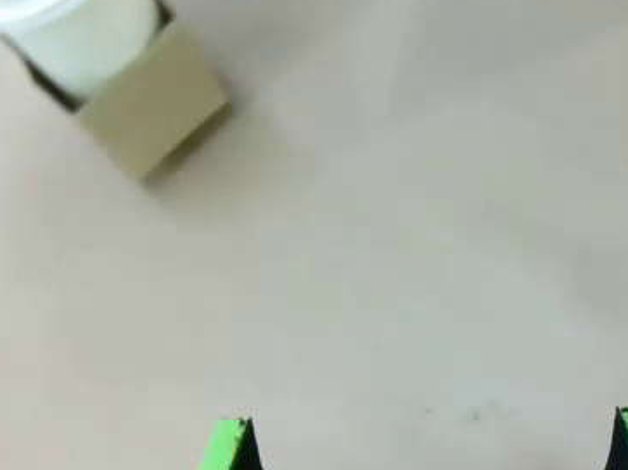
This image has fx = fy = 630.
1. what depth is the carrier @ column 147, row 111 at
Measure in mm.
377
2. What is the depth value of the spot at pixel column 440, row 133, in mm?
389
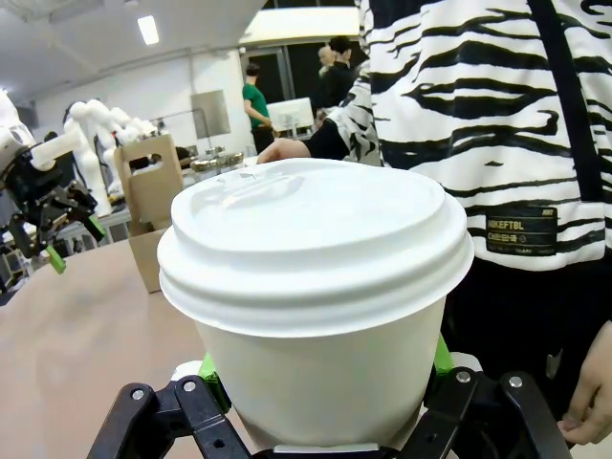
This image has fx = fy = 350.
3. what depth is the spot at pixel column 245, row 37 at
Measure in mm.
5572
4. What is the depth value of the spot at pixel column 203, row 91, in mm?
5770
